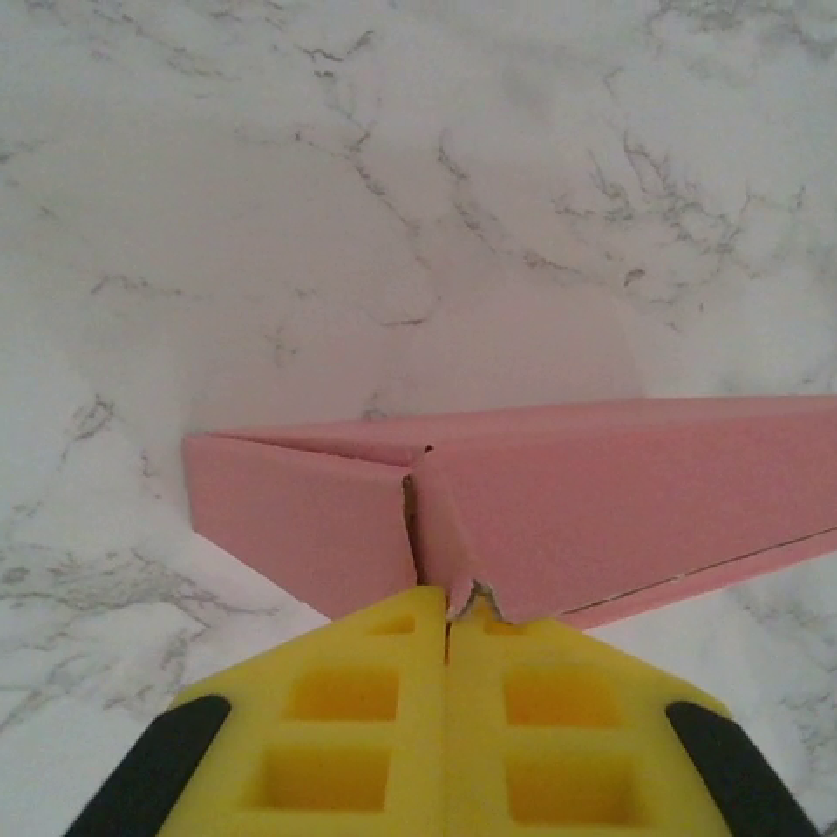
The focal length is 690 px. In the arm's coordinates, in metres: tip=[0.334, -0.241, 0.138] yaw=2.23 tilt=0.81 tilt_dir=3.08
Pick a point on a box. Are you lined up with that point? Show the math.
Box: at (705, 496)
Going straight down, the gripper lands at: (326, 582)
Error right in the image: about 0.053 m
Error up in the image: about 0.017 m
Image right, in the arm's axes = (cos(yaw), sin(yaw)) = (cos(2.23), sin(2.23)) = (-0.612, 0.790)
Image up, in the arm's axes = (-sin(yaw), cos(yaw)) = (-0.790, -0.612)
Move = error right * image right + error up * image up = 0.053 * (-0.612, 0.790) + 0.017 * (-0.790, -0.612) = (-0.046, 0.031) m
New position = tip + move = (0.334, -0.241) + (-0.046, 0.031) = (0.288, -0.210) m
Length of the move = sqrt((-0.046)^2 + 0.031^2) = 0.055 m
Lined up (within 0.02 m)? 0.055 >= 0.02, so no
